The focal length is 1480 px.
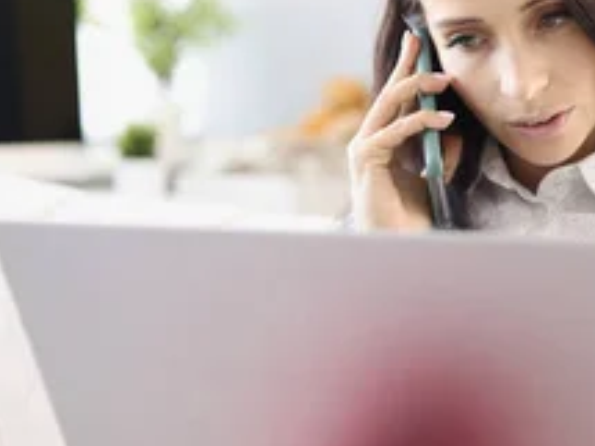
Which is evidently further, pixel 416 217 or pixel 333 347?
pixel 416 217

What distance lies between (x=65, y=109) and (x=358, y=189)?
2327 mm

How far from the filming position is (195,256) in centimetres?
73

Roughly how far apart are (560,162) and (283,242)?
0.54 metres

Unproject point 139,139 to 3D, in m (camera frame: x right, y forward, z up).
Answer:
(-0.38, 3.59, 0.20)

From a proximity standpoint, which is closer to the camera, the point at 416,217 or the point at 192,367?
the point at 192,367

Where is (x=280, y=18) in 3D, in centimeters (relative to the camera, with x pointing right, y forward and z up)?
(-4, 392, 54)

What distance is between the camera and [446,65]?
1150mm

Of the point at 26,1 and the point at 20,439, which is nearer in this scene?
the point at 20,439

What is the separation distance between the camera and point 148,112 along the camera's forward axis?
381 cm

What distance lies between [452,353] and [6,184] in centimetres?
103

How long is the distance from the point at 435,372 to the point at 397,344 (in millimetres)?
23

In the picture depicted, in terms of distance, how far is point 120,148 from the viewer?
3609 millimetres

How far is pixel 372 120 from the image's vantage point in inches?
48.1

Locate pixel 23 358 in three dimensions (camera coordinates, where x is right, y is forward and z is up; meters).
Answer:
(-0.28, 1.53, -0.14)

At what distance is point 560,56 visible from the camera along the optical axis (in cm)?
109

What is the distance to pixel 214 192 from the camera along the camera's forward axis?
3.53m

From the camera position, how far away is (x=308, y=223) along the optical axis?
1.56 metres

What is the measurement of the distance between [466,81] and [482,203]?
16 centimetres

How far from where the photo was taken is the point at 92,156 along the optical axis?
3.68 metres

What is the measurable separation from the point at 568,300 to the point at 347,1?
3.16m

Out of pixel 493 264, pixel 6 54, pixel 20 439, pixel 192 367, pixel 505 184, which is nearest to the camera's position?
pixel 493 264

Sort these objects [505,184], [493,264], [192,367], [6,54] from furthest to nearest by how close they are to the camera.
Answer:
[6,54], [505,184], [192,367], [493,264]
